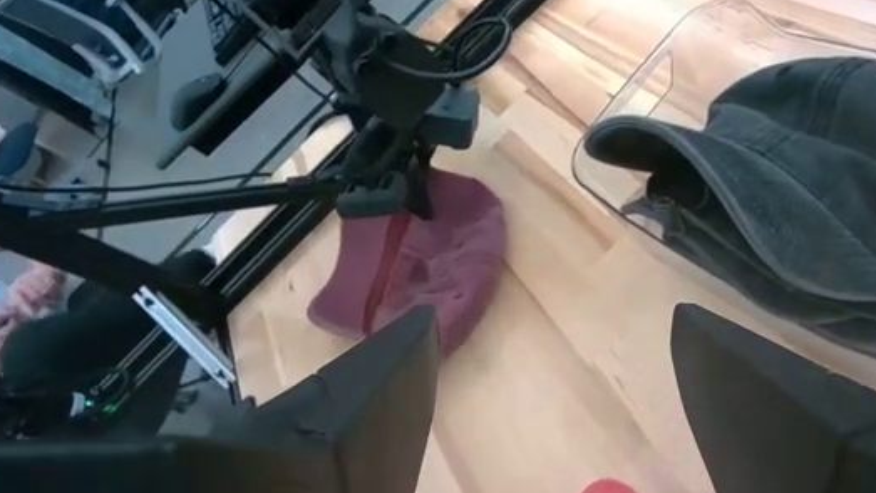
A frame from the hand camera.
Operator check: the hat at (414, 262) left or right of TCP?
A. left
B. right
A
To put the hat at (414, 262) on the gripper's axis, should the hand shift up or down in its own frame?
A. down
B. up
A
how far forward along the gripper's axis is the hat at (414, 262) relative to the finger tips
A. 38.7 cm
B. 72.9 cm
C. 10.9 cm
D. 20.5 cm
A
